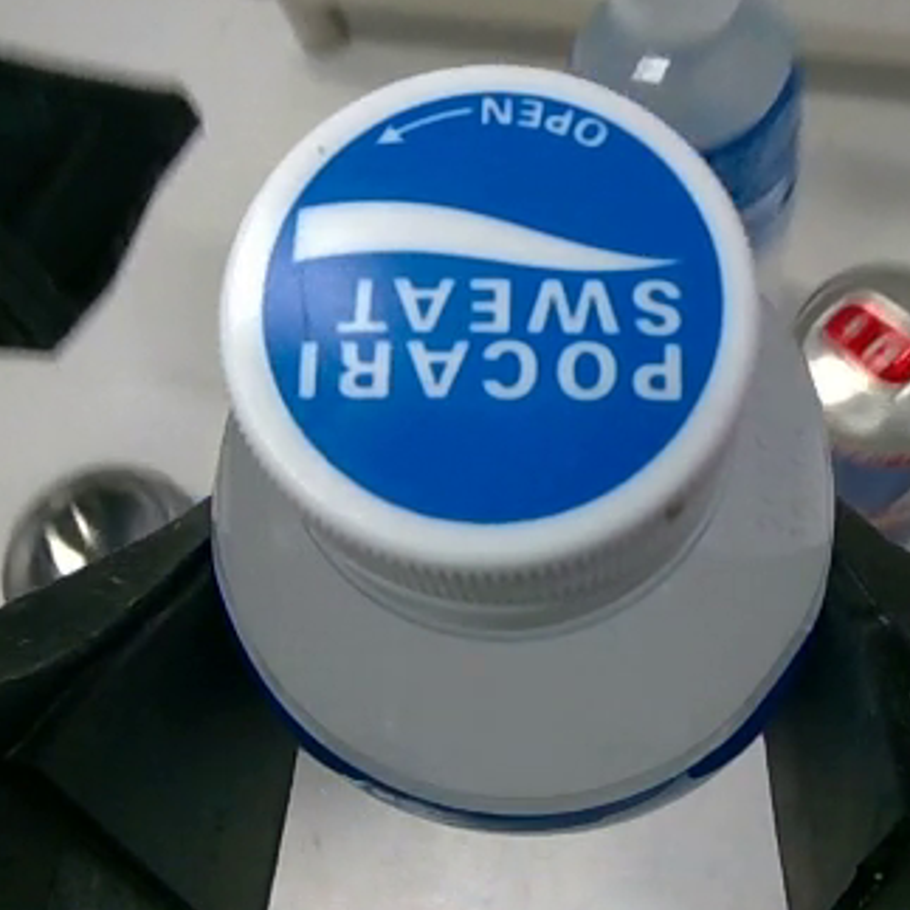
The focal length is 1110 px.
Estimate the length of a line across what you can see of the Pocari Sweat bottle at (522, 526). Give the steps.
Real size ≈ 6.4 cm
Edges: (522, 69), (522, 829)
Size in the image = 829 − 69 = 760 px
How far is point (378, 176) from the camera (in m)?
0.080
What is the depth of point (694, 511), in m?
0.081
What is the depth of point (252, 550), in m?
0.099
